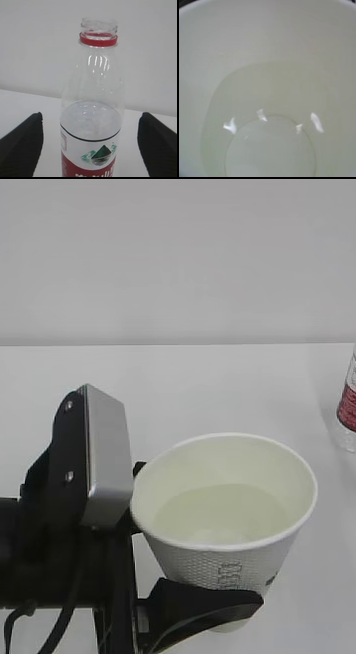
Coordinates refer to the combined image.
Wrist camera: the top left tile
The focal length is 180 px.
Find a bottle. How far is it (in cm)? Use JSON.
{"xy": [92, 122], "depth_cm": 16.0}
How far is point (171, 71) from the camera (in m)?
0.388
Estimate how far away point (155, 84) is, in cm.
40.9
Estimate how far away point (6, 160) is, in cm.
7.0
